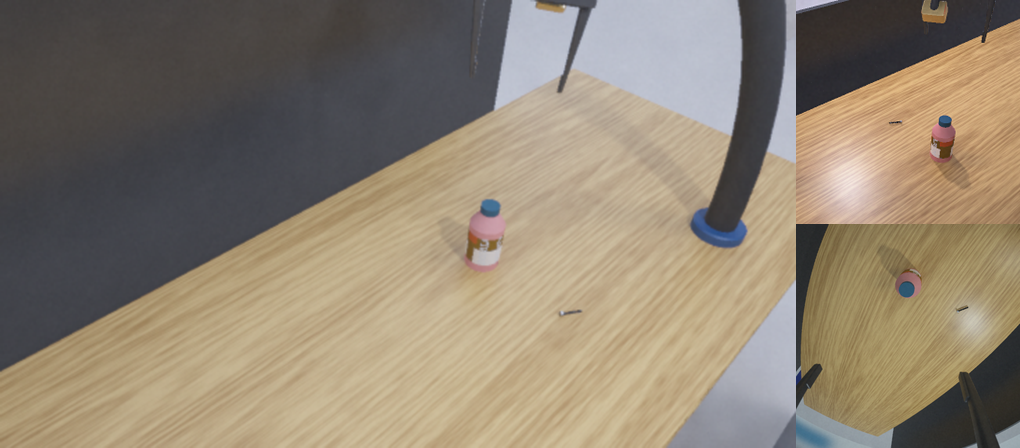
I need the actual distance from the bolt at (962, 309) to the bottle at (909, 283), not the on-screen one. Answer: Approximately 20.1 centimeters.
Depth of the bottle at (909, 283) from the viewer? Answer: Approximately 26.8 centimeters.
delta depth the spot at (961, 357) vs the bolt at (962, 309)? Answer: Approximately 10.3 centimeters.
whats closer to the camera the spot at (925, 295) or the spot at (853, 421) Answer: The spot at (925, 295).
